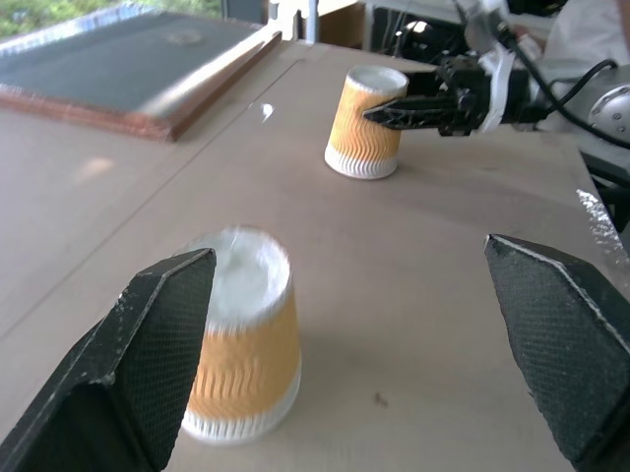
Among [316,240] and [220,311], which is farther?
[316,240]

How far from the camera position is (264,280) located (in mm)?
157

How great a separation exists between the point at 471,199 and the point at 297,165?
0.164m

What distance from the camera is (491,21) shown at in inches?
11.30

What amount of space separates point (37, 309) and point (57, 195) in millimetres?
120

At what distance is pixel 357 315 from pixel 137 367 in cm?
19.6

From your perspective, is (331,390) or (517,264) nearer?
(517,264)

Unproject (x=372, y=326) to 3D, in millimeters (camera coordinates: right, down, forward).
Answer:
(36, 56, 243)

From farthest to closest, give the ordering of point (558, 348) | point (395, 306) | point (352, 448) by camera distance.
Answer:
point (395, 306) → point (352, 448) → point (558, 348)

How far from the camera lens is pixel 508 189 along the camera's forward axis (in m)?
0.373

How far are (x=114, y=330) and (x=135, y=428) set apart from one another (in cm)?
1.6

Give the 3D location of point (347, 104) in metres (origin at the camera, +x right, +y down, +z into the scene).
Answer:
(0.029, -0.118, 0.343)

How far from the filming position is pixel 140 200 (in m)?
0.317

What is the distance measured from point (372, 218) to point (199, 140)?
0.199m

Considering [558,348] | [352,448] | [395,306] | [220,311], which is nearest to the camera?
[558,348]

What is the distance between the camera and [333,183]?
0.357m

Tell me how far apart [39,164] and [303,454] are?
0.332 metres

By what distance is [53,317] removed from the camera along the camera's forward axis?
9.00 inches

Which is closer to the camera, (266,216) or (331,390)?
(331,390)

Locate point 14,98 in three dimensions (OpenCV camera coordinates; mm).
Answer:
(-312, -145, 398)

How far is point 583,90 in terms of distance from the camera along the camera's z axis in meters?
0.299

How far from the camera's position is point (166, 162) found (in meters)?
0.360

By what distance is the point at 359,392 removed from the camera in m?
0.210
